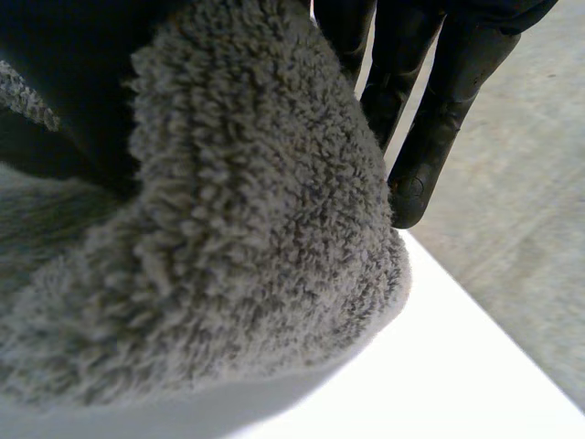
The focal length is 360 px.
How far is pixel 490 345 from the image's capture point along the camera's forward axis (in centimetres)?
40.6

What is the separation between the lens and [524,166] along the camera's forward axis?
542 millimetres

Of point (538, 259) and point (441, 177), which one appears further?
point (441, 177)

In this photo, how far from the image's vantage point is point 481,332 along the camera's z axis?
0.422m

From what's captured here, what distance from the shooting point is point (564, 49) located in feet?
1.748

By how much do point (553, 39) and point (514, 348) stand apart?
0.463 metres

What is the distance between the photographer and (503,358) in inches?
15.60

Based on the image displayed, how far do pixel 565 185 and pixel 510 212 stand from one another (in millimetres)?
78

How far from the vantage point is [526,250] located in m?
0.525

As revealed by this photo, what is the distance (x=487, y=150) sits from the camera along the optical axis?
0.577 m

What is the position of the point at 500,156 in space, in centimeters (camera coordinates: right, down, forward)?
(33.3, -9.4, 56.4)

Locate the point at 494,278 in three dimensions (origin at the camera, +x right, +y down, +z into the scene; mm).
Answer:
(312, 94, 545)

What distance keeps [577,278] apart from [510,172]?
17.4cm

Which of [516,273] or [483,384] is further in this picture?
[516,273]

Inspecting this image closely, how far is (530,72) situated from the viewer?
55.6 centimetres

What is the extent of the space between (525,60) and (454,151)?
0.169m
